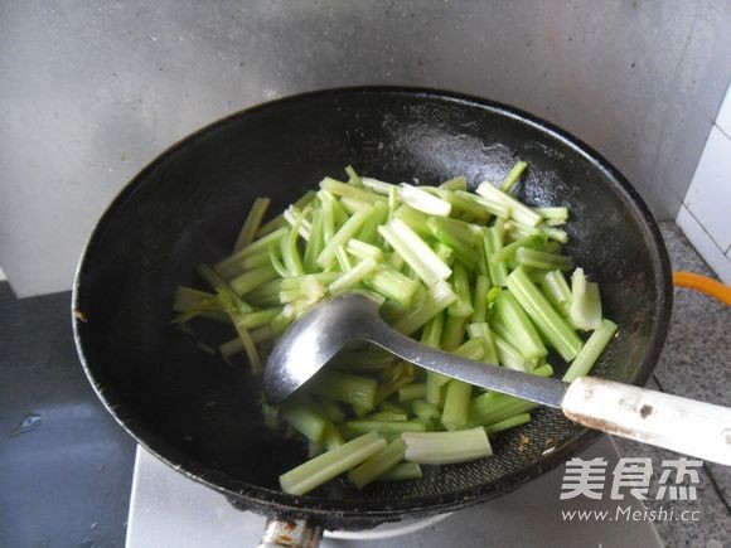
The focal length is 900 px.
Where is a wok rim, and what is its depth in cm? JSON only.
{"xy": [424, 504], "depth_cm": 38.5}
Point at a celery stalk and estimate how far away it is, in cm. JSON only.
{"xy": [330, 464], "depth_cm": 45.2}
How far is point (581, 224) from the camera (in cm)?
52.6
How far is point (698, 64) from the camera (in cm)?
60.4
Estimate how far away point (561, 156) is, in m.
0.526
